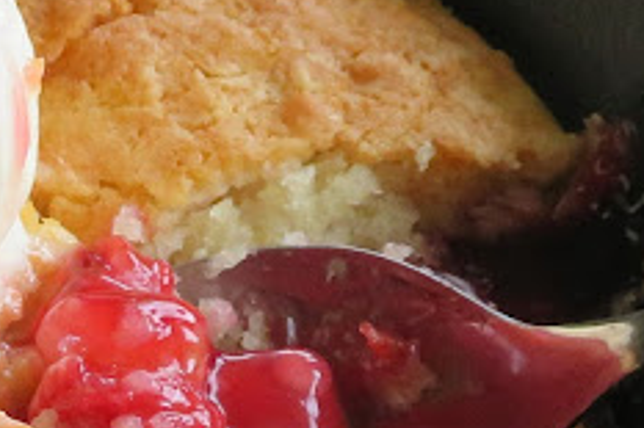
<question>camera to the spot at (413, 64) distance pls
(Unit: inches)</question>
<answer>11.2 in</answer>
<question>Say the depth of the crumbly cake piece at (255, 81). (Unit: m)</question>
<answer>0.279 m</answer>
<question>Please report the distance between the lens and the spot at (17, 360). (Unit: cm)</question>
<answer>25.6 cm</answer>
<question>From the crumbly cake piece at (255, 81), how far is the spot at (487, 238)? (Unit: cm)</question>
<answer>3.1 cm</answer>
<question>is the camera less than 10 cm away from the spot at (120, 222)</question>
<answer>no</answer>
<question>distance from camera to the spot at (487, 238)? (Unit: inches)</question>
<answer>11.3 in</answer>
